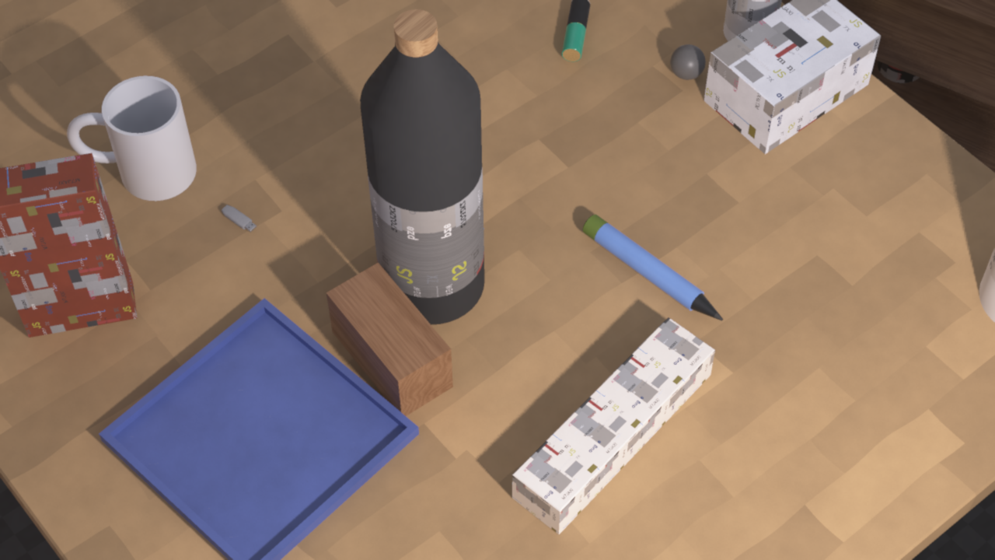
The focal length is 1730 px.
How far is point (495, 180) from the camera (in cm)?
150.8
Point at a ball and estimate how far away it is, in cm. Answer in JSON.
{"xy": [687, 61], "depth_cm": 154.8}
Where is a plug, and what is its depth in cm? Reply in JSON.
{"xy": [239, 218], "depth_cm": 148.0}
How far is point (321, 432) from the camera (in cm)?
136.3
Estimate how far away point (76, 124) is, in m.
1.455
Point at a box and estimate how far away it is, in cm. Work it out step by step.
Position in the image: (790, 69)
Opposite edges: (720, 114), (861, 20)
Apparent size = √((861 − 720)² + (114 − 20)²) = 169 px
Physical size ≈ 14.8 cm
Depth = focal length × physical size / apparent size = 1730 × 14.8 / 169 = 151.5 cm
